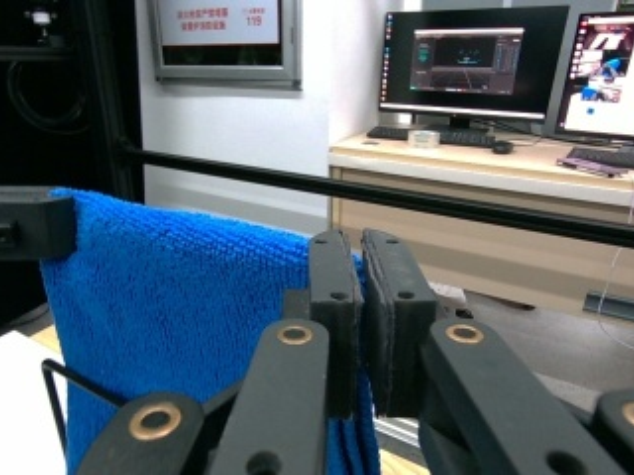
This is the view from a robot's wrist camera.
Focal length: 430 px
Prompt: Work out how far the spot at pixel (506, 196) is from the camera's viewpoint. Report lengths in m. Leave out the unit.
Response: 1.20

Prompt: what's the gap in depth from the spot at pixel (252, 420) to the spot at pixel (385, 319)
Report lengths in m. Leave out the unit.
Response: 0.03

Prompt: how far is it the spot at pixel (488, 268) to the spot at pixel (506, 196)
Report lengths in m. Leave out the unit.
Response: 0.25

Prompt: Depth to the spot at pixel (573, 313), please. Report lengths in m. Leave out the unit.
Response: 1.25

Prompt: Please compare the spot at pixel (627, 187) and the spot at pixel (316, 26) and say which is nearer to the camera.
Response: spot at pixel (627, 187)

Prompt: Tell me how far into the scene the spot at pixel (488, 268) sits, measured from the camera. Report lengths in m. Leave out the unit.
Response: 1.33

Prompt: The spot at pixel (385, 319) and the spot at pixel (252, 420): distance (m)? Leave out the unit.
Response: 0.03

